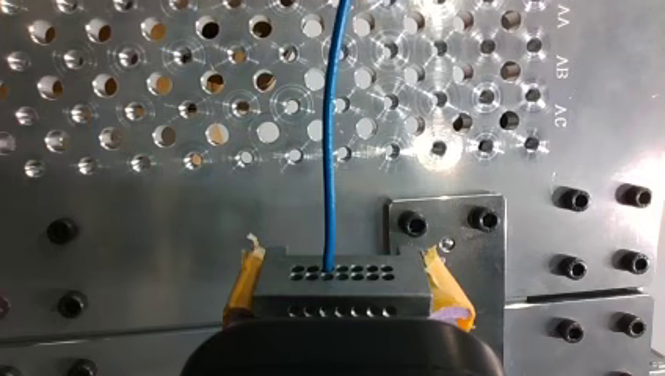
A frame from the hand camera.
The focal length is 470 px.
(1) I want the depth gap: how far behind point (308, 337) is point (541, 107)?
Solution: approx. 11.9 centimeters
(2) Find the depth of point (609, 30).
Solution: approx. 19.6 centimeters
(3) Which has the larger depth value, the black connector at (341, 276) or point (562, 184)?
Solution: point (562, 184)
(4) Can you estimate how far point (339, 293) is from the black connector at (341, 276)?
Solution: approx. 0.8 centimeters
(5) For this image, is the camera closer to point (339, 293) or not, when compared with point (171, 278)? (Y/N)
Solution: Y
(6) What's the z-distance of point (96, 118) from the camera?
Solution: approx. 18.2 centimeters
